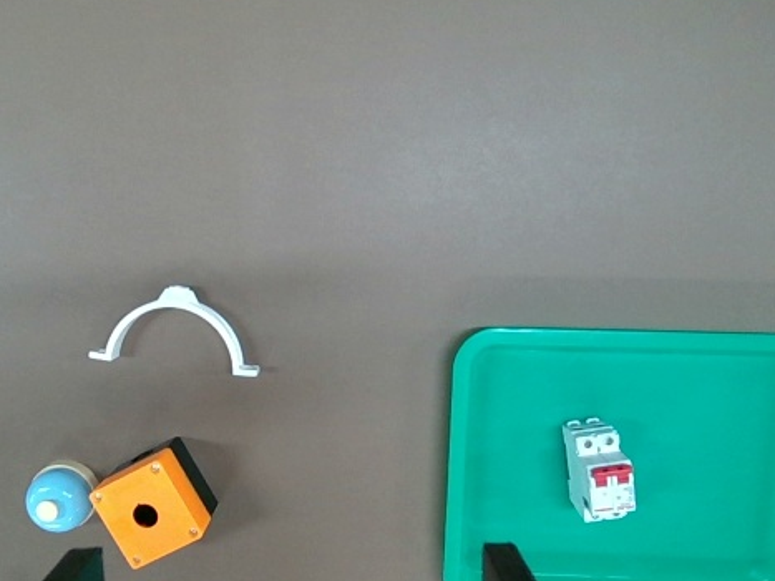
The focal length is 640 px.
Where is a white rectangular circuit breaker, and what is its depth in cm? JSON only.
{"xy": [599, 468], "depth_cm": 51.8}
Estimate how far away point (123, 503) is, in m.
0.544
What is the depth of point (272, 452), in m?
0.595
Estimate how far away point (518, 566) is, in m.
0.134
